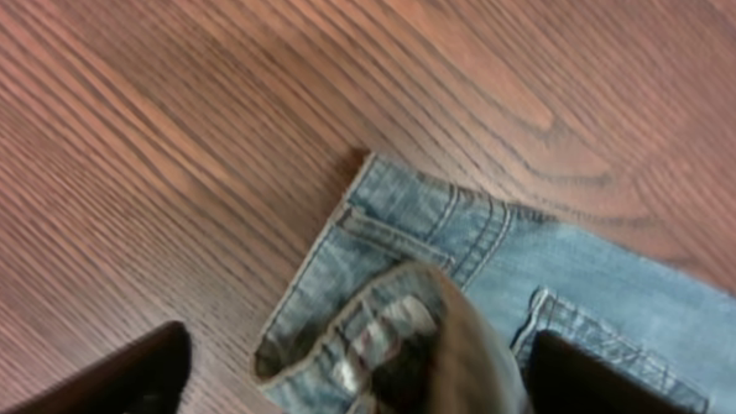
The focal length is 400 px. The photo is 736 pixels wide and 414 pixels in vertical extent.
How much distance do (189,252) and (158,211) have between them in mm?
23

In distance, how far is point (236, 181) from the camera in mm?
182

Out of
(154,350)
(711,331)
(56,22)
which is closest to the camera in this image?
(154,350)

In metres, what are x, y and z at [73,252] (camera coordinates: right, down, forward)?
(-0.134, 0.021, 0.179)

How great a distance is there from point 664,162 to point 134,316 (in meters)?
0.262

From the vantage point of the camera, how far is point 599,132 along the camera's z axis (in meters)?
0.191

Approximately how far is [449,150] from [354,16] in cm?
7.4

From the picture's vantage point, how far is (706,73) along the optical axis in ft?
0.632

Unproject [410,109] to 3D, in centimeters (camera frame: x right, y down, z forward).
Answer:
(1.9, -4.5, 18.5)

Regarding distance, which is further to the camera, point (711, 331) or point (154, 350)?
point (711, 331)

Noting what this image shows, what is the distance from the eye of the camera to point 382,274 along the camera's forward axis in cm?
16.3

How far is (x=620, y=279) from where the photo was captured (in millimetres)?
197

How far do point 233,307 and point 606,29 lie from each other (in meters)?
0.218

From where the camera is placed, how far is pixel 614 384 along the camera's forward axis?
0.221ft

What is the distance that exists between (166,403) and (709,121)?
0.250 metres

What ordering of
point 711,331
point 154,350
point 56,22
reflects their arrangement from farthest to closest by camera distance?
1. point 711,331
2. point 56,22
3. point 154,350

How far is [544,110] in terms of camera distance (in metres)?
0.189

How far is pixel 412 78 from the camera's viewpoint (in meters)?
0.184

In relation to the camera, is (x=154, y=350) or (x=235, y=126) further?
(x=235, y=126)

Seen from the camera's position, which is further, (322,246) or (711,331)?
(711,331)

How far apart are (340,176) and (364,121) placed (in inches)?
1.07

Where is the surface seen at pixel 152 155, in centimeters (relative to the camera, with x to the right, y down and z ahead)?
(-9.7, -2.3, 17.8)

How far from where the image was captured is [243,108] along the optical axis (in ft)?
0.589
